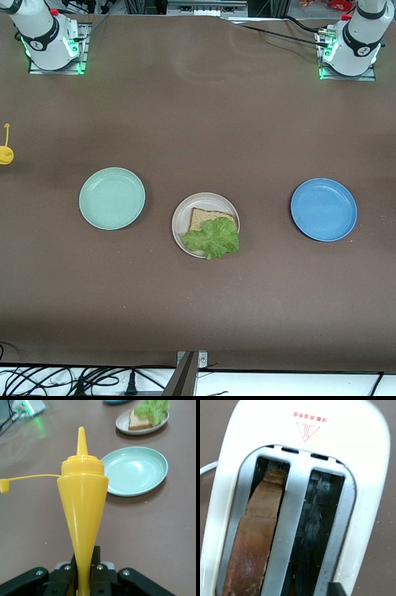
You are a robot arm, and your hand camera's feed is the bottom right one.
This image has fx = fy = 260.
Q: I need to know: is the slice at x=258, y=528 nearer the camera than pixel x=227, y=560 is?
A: yep
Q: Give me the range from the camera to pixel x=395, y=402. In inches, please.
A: 13 inches
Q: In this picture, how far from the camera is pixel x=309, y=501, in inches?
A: 8 inches
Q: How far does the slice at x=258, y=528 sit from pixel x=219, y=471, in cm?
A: 8 centimeters
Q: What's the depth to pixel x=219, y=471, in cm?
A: 19 centimeters
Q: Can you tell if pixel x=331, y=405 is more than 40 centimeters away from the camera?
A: nope
